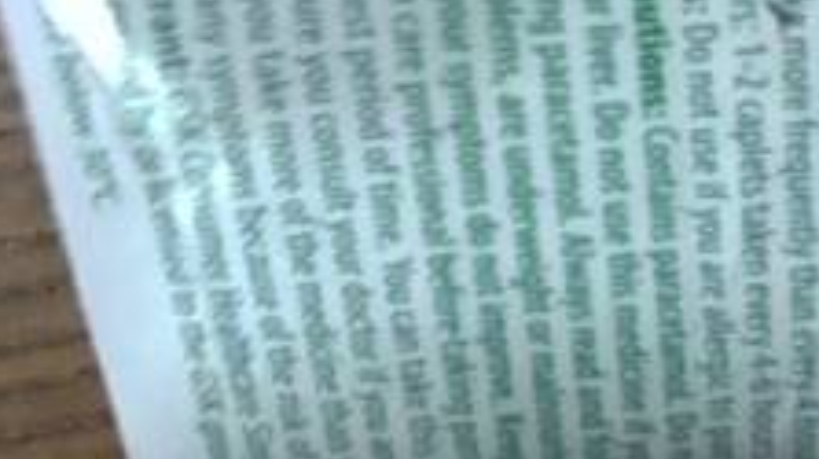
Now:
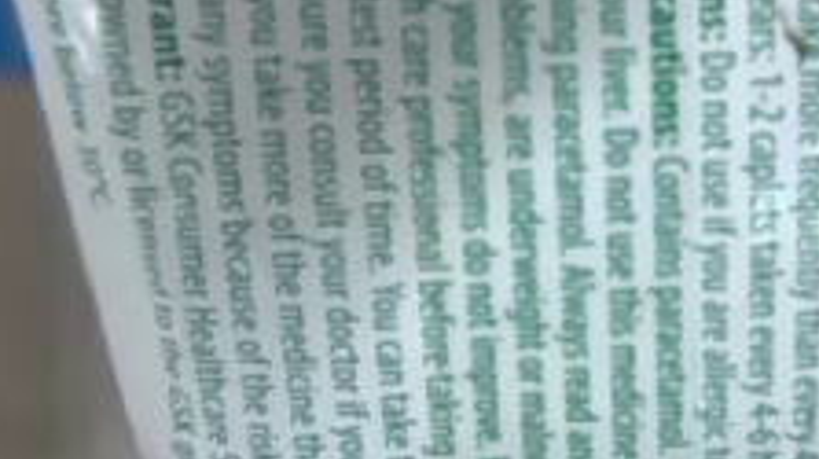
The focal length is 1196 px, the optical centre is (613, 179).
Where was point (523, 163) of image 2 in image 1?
moved
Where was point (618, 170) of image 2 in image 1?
moved
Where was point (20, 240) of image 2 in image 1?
out of view
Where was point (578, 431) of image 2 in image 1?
moved
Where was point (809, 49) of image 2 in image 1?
moved
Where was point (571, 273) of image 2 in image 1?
moved
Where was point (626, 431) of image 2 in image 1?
moved
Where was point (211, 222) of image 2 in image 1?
moved
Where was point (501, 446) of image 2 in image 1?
moved
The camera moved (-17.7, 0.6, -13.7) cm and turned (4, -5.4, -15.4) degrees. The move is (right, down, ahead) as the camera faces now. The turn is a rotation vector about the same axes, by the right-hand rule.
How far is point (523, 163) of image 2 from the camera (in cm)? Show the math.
In image 1: it moved, so can't triangulate
Estimated depth ≈ 5.6 cm
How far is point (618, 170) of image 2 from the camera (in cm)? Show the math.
In image 1: it moved, so can't triangulate
Estimated depth ≈ 5.6 cm
